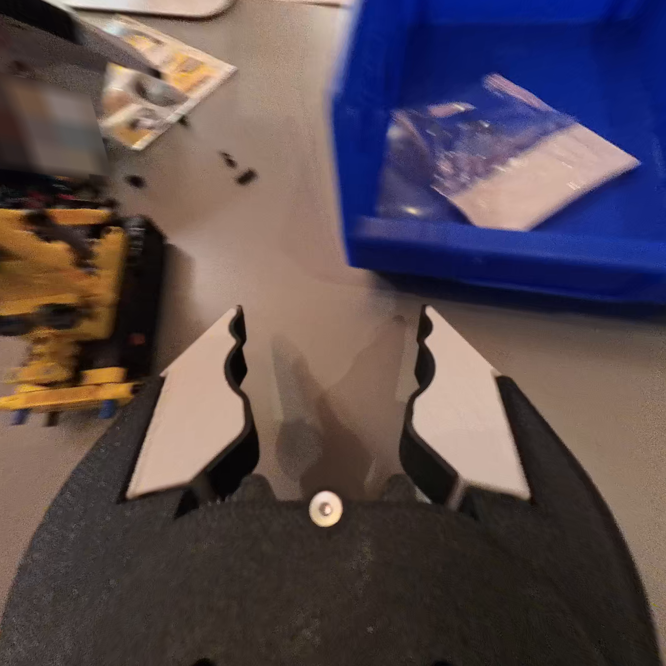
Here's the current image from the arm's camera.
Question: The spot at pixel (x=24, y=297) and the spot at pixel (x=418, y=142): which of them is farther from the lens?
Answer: The spot at pixel (x=418, y=142).

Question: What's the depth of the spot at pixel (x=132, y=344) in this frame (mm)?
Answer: 162 mm.

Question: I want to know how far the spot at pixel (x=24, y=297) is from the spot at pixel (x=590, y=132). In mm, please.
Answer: 356 mm.

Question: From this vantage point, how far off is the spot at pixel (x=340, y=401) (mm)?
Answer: 162 mm.

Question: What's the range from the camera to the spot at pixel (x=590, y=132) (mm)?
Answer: 195 mm.

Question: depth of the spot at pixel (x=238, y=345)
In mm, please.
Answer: 102 mm.

